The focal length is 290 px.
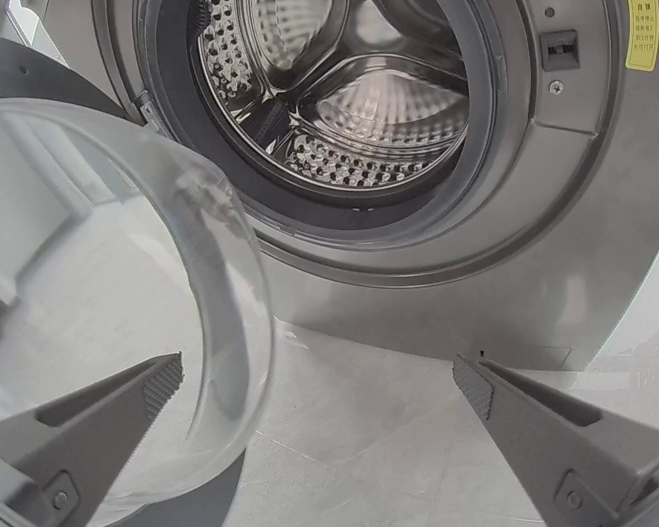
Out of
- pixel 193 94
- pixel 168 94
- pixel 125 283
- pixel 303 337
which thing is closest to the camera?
pixel 168 94

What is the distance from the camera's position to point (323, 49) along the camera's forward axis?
1.332 ft

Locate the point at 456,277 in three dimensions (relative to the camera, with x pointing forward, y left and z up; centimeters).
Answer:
(29.3, -13.1, -1.7)

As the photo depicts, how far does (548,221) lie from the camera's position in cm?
19.5

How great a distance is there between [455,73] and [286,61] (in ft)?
1.004

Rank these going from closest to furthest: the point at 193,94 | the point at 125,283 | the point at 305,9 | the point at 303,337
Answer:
the point at 193,94
the point at 305,9
the point at 303,337
the point at 125,283

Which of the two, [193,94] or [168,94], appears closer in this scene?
[168,94]

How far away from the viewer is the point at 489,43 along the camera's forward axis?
12.1cm

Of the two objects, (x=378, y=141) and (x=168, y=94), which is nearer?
(x=168, y=94)

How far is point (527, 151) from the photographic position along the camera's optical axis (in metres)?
0.163

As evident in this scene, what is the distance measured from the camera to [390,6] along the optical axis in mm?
308

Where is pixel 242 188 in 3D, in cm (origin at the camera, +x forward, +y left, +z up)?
(34.3, 10.7, 9.2)

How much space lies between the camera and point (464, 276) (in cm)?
28.6

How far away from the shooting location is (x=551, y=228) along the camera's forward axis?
19.9 centimetres

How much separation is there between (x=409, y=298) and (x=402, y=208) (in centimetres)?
12.5

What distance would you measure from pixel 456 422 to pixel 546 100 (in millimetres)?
457

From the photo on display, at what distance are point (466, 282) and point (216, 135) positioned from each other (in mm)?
332

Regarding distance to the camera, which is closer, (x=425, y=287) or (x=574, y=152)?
(x=574, y=152)

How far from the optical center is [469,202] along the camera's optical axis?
216 mm

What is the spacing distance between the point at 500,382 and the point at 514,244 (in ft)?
0.598

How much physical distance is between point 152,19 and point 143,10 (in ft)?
0.046

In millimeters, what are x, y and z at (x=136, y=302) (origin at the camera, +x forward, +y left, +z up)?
(1022, 749, -177)

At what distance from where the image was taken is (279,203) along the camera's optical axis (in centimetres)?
35.5
